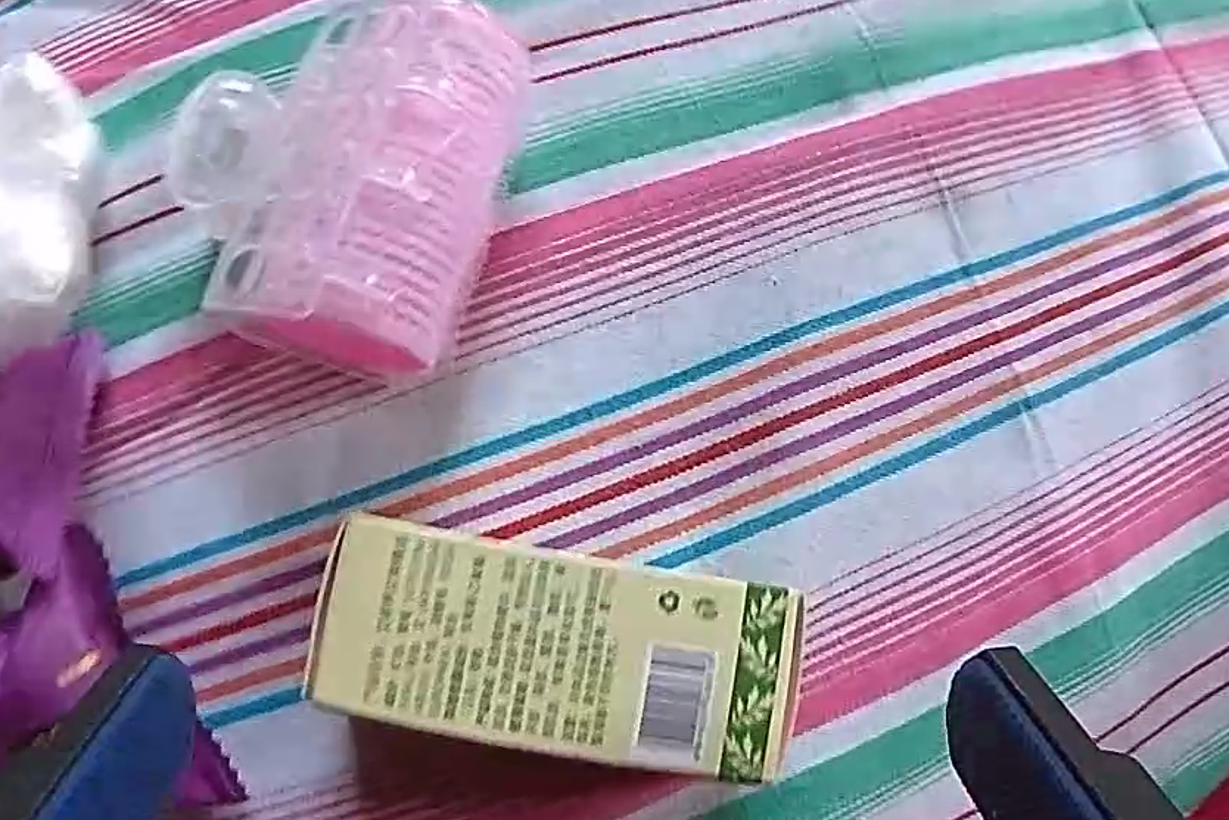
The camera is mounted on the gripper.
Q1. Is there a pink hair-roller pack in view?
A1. yes

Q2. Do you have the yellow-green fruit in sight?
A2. no

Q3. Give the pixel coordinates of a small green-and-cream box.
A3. column 560, row 646

